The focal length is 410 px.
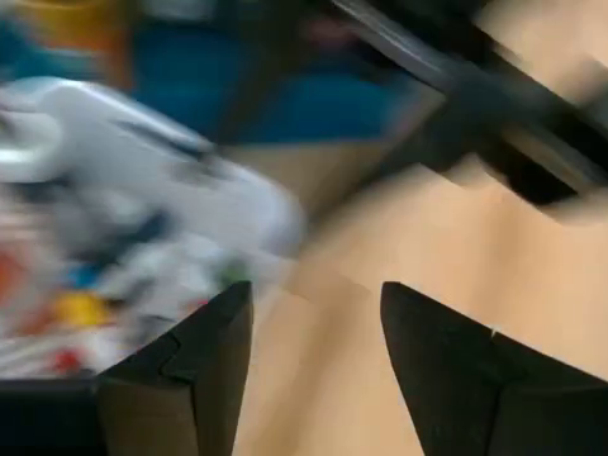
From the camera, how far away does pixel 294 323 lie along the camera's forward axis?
0.800ft

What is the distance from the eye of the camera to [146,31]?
317 mm

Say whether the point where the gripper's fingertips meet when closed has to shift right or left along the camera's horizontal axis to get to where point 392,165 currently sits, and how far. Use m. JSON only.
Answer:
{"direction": "right", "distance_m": 0.023}

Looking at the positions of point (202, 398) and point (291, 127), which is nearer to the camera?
point (202, 398)

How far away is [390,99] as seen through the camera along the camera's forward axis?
270 millimetres

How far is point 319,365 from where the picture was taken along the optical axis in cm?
23.6

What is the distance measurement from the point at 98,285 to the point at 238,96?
0.146 meters

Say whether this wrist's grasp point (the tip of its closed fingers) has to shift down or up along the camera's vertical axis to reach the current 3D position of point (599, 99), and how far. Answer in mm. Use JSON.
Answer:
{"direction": "up", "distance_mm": 55}

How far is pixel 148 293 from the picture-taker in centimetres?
23.5

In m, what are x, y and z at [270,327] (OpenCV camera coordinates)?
(-0.020, 0.059, 0.241)

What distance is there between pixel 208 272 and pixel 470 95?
17.8 cm

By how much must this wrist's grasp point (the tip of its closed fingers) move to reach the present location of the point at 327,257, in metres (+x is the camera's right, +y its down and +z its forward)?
(0.011, -0.001, 0.157)

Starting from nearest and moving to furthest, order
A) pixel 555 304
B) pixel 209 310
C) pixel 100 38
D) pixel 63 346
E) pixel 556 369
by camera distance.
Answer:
pixel 556 369 → pixel 209 310 → pixel 63 346 → pixel 100 38 → pixel 555 304

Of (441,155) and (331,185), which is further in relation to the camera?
(331,185)

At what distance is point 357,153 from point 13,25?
27.4 centimetres

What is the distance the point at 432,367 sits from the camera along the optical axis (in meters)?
0.079

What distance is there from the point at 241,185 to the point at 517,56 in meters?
0.326

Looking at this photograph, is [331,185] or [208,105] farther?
[331,185]

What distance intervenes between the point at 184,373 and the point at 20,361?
0.673ft

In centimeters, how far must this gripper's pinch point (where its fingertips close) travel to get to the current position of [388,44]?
9.3

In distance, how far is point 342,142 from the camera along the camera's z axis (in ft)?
1.014

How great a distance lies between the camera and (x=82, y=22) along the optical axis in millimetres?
223

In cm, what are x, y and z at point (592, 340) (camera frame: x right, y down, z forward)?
(18.5, 7.2, 27.1)

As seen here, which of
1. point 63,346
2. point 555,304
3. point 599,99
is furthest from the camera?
point 555,304

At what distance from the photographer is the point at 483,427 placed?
6.4cm

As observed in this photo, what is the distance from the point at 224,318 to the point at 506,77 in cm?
10.1

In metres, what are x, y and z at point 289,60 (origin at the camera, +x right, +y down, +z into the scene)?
(-0.005, -0.053, 0.129)
